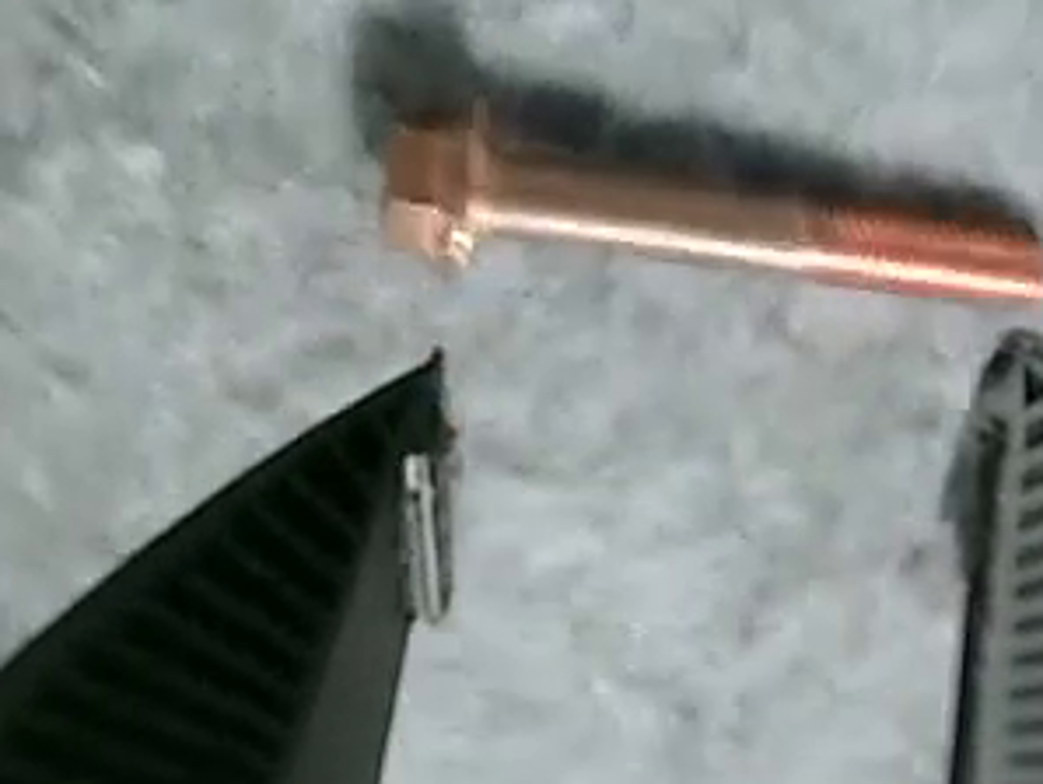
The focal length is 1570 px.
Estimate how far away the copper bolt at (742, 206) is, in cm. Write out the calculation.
True size: about 6.6 cm
Opposite edges: (387, 183), (995, 224)
Size in the image = sqrt((995 - 387)^2 + (224 - 183)^2) = 609 px
Distance = focal length * true size / size in the image = 1570 * 6.6 / 609 = 17.0 cm
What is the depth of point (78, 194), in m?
0.173
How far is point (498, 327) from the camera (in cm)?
17.8
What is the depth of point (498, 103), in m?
0.166
